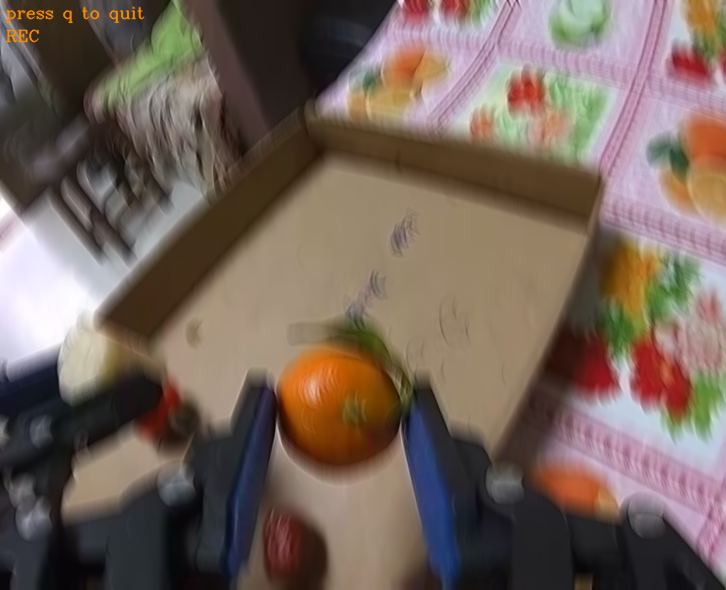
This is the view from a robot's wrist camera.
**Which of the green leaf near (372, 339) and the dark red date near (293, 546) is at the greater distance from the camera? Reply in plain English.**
In this photo, of the green leaf near (372, 339) and the dark red date near (293, 546), the more distant one is the dark red date.

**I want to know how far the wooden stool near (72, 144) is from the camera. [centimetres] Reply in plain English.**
The wooden stool near (72, 144) has a depth from the camera of 158.4 cm.

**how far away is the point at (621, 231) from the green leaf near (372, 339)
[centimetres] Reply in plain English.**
The real-world distance between the green leaf near (372, 339) and the point at (621, 231) is approximately 17.7 cm.

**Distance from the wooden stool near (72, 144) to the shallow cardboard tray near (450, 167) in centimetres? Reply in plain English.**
Going straight from the shallow cardboard tray near (450, 167) to the wooden stool near (72, 144) covers 183.8 cm.

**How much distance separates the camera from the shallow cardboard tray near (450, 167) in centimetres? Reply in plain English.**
The camera is separated from the shallow cardboard tray near (450, 167) by 27.1 cm.

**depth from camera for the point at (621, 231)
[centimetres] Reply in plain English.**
The picture puts the point at (621, 231) at a depth of 23.2 cm.

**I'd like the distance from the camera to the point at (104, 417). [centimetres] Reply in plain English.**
Along the camera's viewing axis, the point at (104, 417) is 13.0 cm out.

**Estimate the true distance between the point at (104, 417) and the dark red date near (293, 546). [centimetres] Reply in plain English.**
The straight-line distance between the point at (104, 417) and the dark red date near (293, 546) is 8.6 cm.

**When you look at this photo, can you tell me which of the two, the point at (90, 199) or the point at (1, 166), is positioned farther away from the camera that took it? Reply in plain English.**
Comparing the point at (90, 199) with the point at (1, 166), the object at greater depth is the point at (1, 166).

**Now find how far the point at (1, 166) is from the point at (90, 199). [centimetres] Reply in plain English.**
The distance separating the point at (90, 199) and the point at (1, 166) is roughly 140.5 cm.

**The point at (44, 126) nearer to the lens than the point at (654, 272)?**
No

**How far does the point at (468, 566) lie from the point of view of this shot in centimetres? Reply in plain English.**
The camera is separated from the point at (468, 566) by 6.9 cm.

